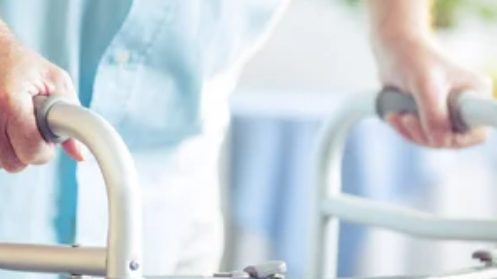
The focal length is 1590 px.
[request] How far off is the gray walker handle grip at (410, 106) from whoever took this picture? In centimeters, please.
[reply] The depth is 170 centimeters.
